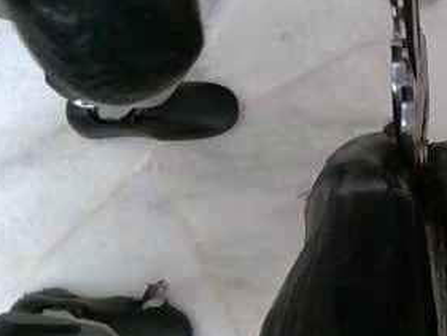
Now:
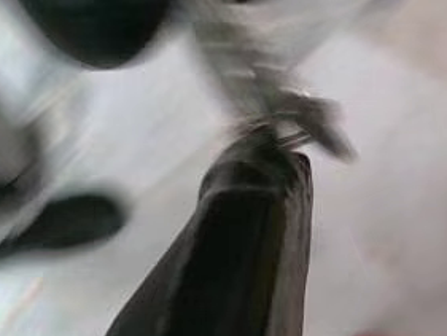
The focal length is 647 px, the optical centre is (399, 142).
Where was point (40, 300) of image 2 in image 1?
[148, 175]
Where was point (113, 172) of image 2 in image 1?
[235, 71]
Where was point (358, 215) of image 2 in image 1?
out of view
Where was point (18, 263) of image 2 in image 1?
[136, 136]
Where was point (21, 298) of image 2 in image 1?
[132, 170]
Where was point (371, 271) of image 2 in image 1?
out of view
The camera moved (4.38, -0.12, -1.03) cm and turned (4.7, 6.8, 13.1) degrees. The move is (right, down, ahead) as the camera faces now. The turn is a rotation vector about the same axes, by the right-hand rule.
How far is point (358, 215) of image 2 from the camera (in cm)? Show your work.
In image 1: out of view, so can't triangulate
Depth by eye ~ 83.3 cm
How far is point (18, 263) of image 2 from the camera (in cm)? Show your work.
In image 1: (136, 136)
Lens distortion: small
Corrected for the turn = (136, 136) rotated by (-4.7, -6.8, -13.1) degrees = (52, 263)
Parallax in x = 52 - 18 = 34 px
Pixels from centre = 52 - 399 = -347 px
Depth = (focal length * move right - pixels from centre * move ahead) / parallax = (647 * 4.38 - (-347) * (-1.03)) / 34 = (2833.86 - 357.41) / 34 = 2476.45 / 34 = 72.8 cm
